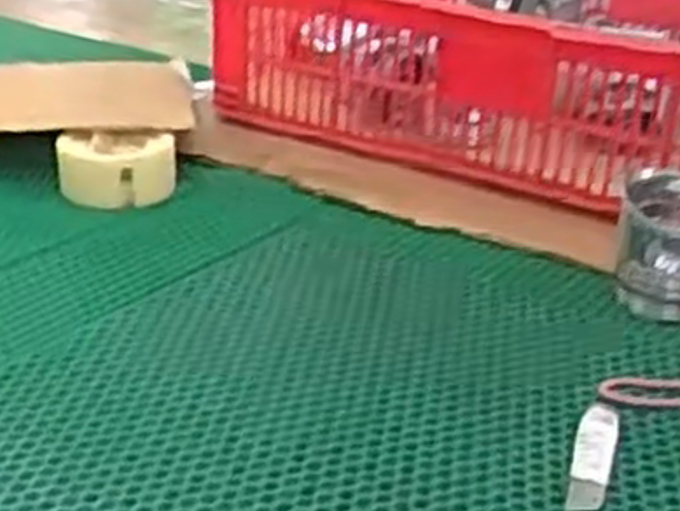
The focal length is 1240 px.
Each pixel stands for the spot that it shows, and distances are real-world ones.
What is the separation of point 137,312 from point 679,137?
0.43 meters

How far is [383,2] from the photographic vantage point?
106.1cm

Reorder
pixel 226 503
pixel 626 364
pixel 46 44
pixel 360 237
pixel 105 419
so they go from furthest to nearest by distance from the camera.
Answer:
pixel 46 44, pixel 360 237, pixel 626 364, pixel 105 419, pixel 226 503

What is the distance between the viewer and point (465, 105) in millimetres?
1040

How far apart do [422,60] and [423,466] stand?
462mm

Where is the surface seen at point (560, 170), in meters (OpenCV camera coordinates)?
(0.176, -0.067, 1.012)

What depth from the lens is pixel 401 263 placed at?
92.0 cm

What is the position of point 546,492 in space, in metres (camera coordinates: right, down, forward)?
(0.110, 0.127, 0.663)

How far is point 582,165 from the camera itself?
1.00 meters

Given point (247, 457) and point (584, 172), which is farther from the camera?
point (584, 172)

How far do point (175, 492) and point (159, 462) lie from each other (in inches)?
1.31

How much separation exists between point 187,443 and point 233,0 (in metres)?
0.54

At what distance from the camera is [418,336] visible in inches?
32.33

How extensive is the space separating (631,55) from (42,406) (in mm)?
515

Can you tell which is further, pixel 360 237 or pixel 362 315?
pixel 360 237

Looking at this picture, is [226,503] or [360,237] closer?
[226,503]

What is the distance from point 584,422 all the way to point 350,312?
0.630 ft

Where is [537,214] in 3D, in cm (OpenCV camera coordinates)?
(15.9, -3.3, 101.8)

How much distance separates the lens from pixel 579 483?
67.0 centimetres

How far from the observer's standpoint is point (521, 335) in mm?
829

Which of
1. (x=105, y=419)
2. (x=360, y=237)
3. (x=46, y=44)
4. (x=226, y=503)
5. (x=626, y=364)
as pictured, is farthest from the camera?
(x=46, y=44)

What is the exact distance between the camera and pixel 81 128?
1.04 metres

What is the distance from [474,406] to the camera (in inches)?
29.28
